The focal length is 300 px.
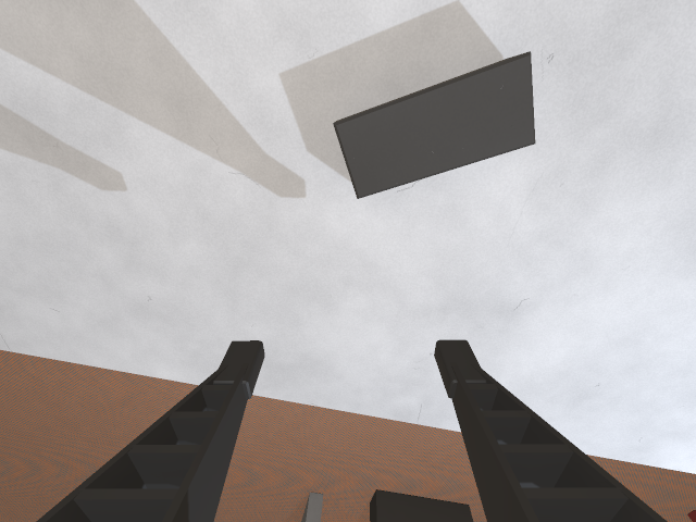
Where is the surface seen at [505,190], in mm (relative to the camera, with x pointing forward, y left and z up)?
(122, -63, 28)

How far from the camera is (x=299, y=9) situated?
3.85 inches

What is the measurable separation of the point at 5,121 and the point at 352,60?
0.136 m

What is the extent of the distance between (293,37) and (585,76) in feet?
0.327

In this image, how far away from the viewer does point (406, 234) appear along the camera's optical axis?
132 millimetres

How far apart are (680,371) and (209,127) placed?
25.8 cm

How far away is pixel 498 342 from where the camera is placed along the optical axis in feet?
0.517

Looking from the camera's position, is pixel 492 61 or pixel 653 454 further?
pixel 653 454

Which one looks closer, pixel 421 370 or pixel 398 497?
pixel 421 370

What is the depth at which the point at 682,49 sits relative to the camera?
0.098m

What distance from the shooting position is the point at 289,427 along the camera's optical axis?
1408mm

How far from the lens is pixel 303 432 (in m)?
1.419

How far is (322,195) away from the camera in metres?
0.126

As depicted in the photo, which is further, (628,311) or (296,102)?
(628,311)

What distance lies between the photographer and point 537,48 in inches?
3.93

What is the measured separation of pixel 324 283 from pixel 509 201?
0.087 m

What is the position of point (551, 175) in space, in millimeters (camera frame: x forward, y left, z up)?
(118, -79, 33)
